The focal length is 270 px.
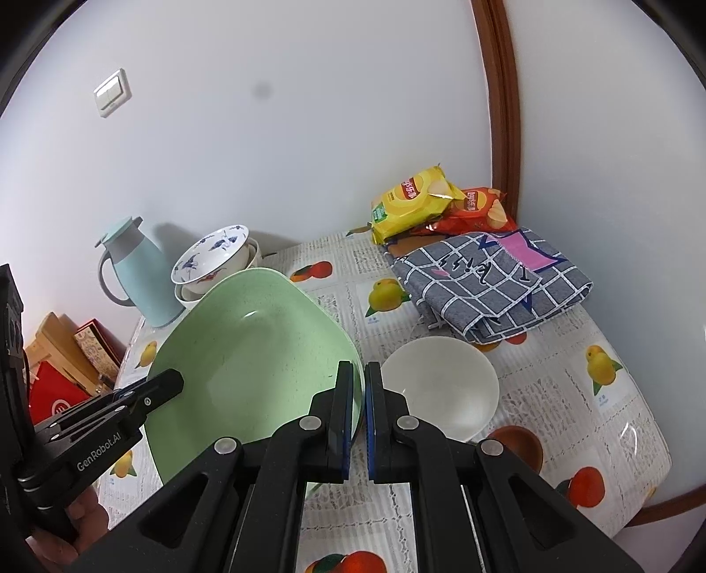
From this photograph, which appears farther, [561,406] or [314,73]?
[314,73]

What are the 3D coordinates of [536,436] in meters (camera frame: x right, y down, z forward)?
(0.195, 0.149, 0.224)

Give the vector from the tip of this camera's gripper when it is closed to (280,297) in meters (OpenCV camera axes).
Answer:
(-0.049, -0.039, 0.033)

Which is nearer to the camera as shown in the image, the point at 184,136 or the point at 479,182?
the point at 184,136

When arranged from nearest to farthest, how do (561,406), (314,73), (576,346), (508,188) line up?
1. (561,406)
2. (576,346)
3. (314,73)
4. (508,188)

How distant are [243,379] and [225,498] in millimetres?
113

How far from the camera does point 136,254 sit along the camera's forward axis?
39.9 centimetres

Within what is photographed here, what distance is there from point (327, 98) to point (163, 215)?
1.424 ft

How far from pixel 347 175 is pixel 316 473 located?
56.2 cm

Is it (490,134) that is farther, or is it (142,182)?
(490,134)

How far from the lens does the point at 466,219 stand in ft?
1.475

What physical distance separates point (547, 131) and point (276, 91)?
541 mm

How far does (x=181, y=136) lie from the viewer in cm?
38.5

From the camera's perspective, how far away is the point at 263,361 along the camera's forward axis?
0.153 meters

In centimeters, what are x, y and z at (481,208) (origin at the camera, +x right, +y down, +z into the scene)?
(22.3, -16.7, 43.9)

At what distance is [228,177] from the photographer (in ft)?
1.556

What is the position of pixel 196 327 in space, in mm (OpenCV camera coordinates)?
(-107, 17, 156)

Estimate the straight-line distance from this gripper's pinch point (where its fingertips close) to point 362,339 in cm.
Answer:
24.6

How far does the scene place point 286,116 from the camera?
423 millimetres

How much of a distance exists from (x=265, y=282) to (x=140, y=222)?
501 mm

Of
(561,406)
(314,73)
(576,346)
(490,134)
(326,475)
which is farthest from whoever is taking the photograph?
(490,134)

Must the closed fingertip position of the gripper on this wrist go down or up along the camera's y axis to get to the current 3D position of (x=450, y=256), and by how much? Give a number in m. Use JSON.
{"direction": "up", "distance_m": 0.104}

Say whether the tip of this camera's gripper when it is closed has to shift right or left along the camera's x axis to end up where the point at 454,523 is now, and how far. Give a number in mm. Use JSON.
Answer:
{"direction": "right", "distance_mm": 18}

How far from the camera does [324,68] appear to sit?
1.220 feet

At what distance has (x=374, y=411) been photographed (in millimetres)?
83

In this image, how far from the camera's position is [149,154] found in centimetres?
38.2

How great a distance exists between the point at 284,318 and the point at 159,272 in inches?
18.79
